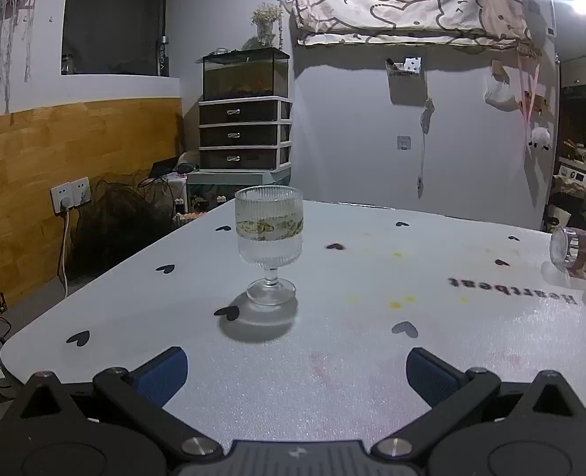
[request] The white table at (342,348) or the spot at pixel (426,221): which one is farther away from the camera?
[reply] spot at pixel (426,221)
[request] The spot at pixel (242,422) or the spot at pixel (296,72): which one is farther away from the camera?
[reply] spot at pixel (296,72)
[request] The spot at pixel (286,46) or the spot at pixel (92,180): which one is farther away from the camera?
[reply] spot at pixel (286,46)
[request] The spot at pixel (387,178) or the spot at pixel (60,137): which one is farther away from the camera?
[reply] spot at pixel (387,178)
[request] Work out how far the white table at (342,348) is from the spot at pixel (92,180). (in meters) Just the number.
[reply] 1.049
